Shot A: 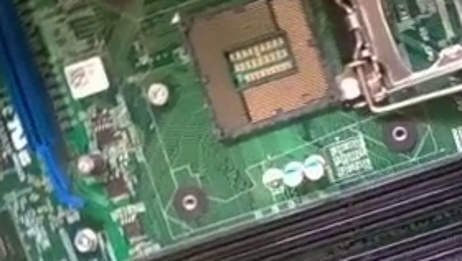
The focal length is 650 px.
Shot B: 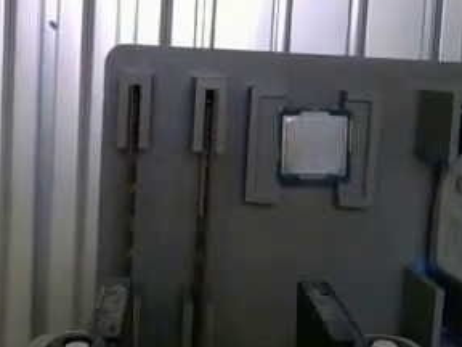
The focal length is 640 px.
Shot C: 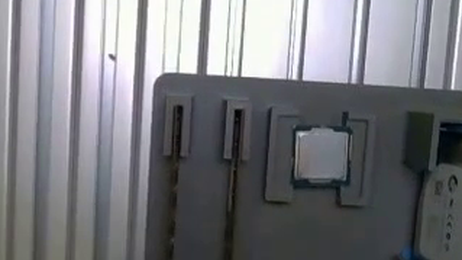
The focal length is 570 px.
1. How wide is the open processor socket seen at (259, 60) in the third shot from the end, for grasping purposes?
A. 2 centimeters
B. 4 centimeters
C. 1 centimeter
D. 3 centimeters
B
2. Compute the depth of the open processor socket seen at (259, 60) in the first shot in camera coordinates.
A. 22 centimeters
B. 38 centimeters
A
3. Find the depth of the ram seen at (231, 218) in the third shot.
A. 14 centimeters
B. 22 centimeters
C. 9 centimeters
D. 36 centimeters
D
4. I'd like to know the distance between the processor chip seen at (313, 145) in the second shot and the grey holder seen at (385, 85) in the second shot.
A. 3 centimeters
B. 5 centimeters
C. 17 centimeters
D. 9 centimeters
B
